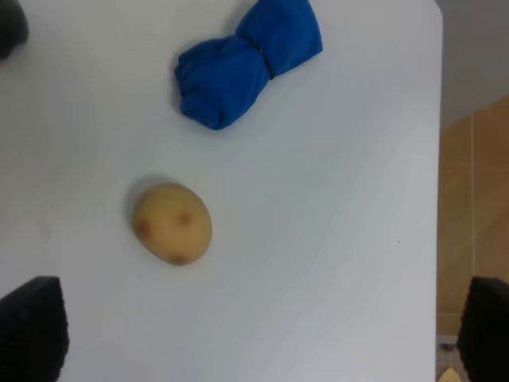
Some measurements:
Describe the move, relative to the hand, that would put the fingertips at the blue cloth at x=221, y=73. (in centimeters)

left 3.1 centimetres, then up 0.9 centimetres, then forward 33.9 centimetres

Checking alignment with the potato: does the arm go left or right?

left

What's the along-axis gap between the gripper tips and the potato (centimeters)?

26.3 centimetres

